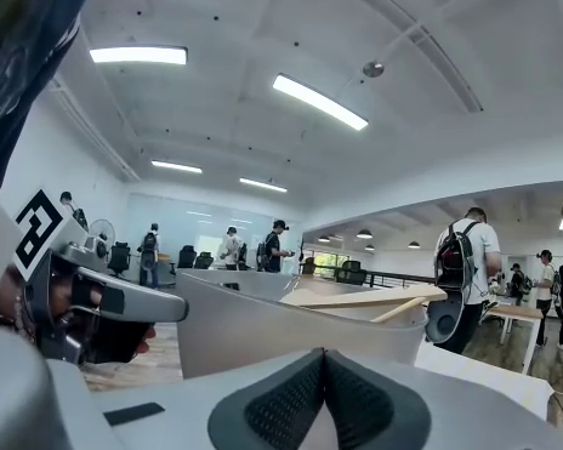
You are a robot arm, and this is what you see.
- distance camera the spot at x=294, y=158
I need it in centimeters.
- approx. 543.3cm
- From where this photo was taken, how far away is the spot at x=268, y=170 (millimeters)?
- approx. 6275mm
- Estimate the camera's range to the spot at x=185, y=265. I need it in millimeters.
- approx. 5610mm
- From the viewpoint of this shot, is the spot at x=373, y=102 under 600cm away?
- yep
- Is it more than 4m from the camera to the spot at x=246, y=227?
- yep
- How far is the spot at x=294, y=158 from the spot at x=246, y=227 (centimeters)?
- approx. 270.7cm
